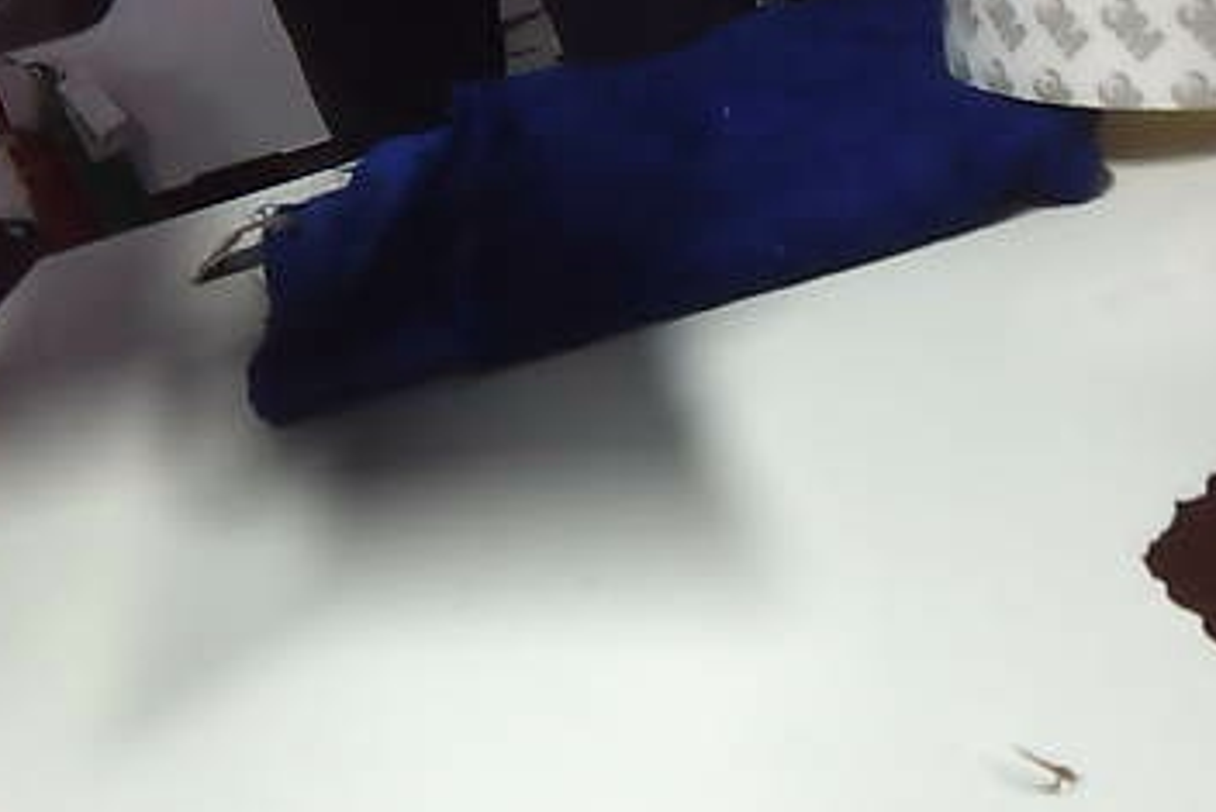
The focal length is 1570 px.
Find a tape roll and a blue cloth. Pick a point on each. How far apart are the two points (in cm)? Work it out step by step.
Tape roll: pixel (1183, 1), depth ≈ 33.4 cm
Blue cloth: pixel (585, 205), depth ≈ 38.6 cm
Difference in the image plane ≈ 13.3 cm
Depth difference = 38.6 - 33.4 = 5.2 cm
Straight-line distance = sqrt(difference in the image plane^2 + depth difference^2) = sqrt(13.3^2 + 5.2^2) = 14.3 cm
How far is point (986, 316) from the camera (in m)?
0.32
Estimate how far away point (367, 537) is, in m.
0.31
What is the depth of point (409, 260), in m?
0.40
